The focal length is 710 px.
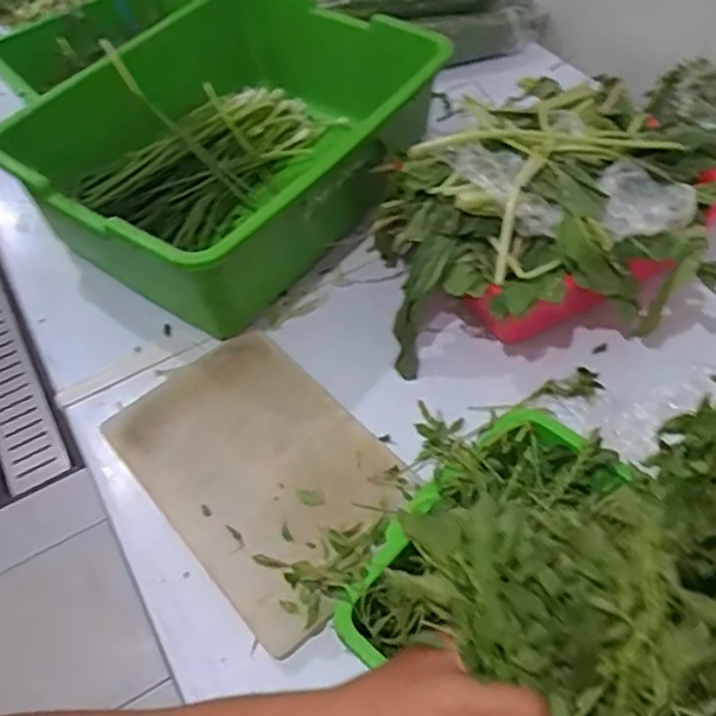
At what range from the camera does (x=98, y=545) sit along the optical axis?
63.08 inches

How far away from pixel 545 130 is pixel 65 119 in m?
0.576

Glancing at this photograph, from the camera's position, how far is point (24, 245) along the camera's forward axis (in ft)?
3.076

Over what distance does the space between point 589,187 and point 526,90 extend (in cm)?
23.0

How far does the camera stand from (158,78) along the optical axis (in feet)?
2.972

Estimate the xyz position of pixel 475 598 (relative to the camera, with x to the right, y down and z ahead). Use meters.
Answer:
(0.059, 0.121, 0.363)

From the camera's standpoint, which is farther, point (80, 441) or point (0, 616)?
point (0, 616)

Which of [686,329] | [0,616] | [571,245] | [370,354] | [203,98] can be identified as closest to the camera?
[571,245]

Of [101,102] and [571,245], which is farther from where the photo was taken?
[101,102]

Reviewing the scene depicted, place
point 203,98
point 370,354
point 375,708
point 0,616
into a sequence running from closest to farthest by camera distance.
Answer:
point 375,708 < point 370,354 < point 203,98 < point 0,616

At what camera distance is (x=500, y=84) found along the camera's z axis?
108.3cm

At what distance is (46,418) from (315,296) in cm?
127.8

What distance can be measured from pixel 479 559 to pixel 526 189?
0.419 metres

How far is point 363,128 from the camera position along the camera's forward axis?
0.746 meters

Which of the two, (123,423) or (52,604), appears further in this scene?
(52,604)

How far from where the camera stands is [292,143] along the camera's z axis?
3.140ft

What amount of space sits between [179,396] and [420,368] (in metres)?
0.246

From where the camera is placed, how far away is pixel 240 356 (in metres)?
0.747

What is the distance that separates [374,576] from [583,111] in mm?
559

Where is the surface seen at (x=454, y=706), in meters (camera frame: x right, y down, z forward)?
(0.044, 0.161, 0.334)

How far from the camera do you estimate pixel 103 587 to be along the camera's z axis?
159.5 cm

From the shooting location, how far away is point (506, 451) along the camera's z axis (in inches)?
21.61

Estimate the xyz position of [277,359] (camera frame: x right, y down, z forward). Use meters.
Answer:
(-0.084, 0.002, 0.742)
